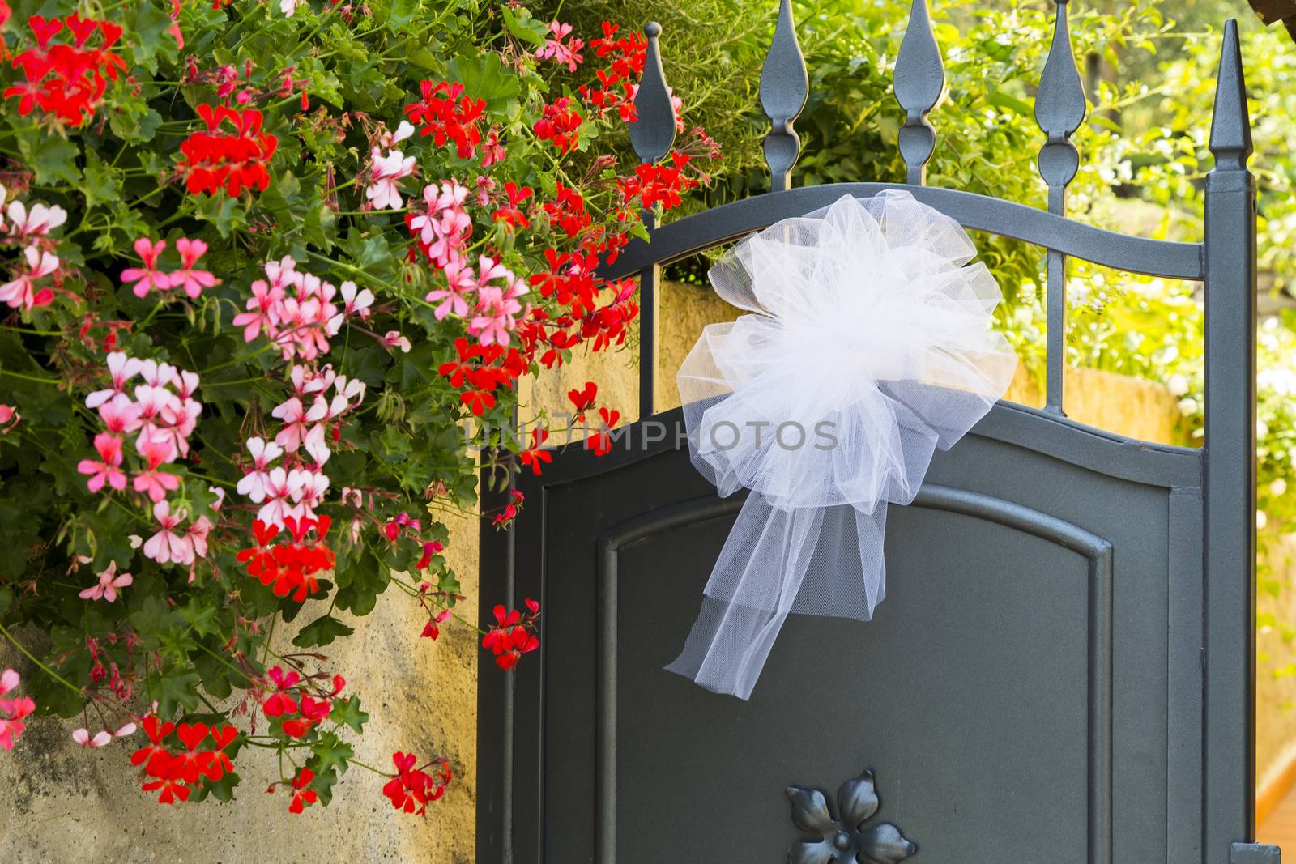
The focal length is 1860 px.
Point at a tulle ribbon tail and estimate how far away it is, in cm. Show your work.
Position in the image: (781, 585)
Edges: (671, 671), (884, 503)
Span in pixels = sqrt((884 - 671)^2 + (671 - 503)^2) = 271 px
Actual span ≈ 32.3 cm
Distance = focal length * actual span / span in pixels = 1860 * 32.3 / 271 = 221.7 cm
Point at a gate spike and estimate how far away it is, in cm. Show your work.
Position in the image: (1230, 108)
Edges: (1230, 19), (1230, 170)
Span in pixels = 170 - 19 = 151 px
Actual span ≈ 17.1 cm
Distance = focal length * actual span / span in pixels = 1860 * 17.1 / 151 = 210.6 cm
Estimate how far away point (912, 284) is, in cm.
217.7
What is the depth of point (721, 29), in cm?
275.9
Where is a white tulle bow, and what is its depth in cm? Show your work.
Position in the image: (829, 408)
Edges: (721, 692), (911, 198)
Span in pixels = sqrt((911 - 721)^2 + (692 - 198)^2) = 529 px
Actual span ≈ 62.6 cm
Distance = focal length * actual span / span in pixels = 1860 * 62.6 / 529 = 220.1 cm
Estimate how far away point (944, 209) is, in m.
2.230
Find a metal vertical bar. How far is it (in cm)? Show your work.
Position in the image: (650, 149)
Edges: (641, 417), (654, 21)
Span in pixels = sqrt((654 - 641)^2 + (417 - 21)^2) = 396 px
Actual span ≈ 50.4 cm
Distance = focal length * actual span / span in pixels = 1860 * 50.4 / 396 = 236.7 cm
